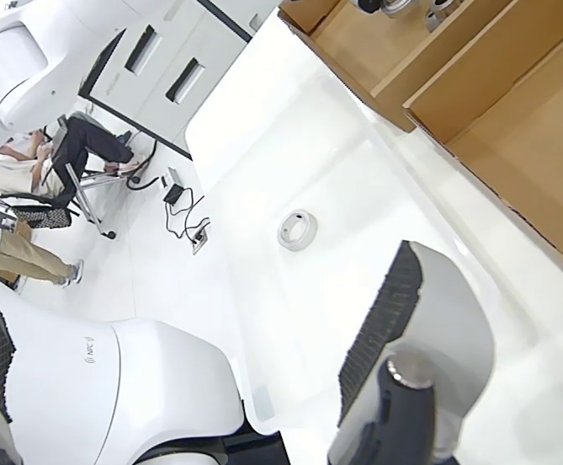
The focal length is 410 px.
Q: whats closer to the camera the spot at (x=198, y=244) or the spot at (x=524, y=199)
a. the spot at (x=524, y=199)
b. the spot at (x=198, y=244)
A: a
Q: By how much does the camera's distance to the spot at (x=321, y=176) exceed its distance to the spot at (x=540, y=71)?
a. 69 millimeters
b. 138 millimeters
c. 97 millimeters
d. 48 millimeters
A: b
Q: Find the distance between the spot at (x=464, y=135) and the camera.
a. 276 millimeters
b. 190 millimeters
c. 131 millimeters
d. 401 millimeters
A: d
